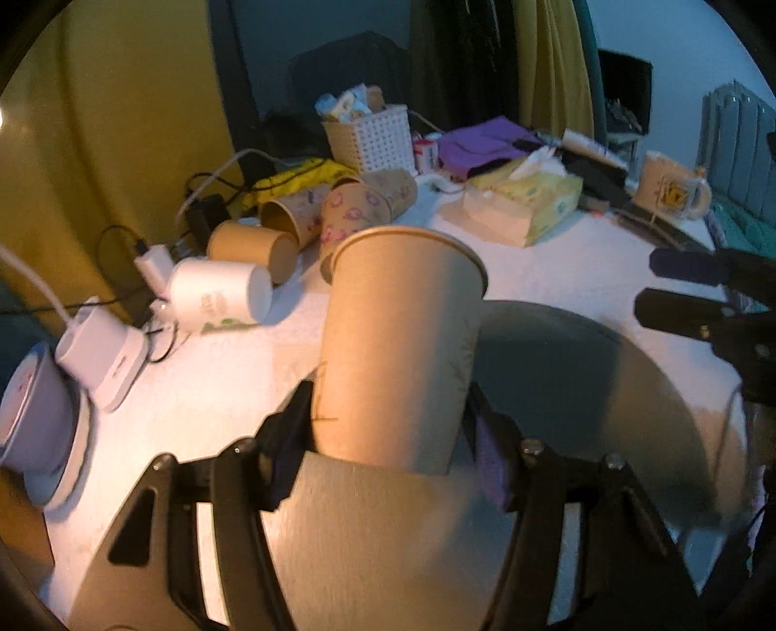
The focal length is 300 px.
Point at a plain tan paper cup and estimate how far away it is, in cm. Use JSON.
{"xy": [398, 340], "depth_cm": 9.2}
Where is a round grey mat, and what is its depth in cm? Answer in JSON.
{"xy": [582, 389], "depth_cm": 15.6}
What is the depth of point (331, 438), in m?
0.084
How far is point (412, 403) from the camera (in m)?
0.086
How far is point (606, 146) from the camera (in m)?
0.696
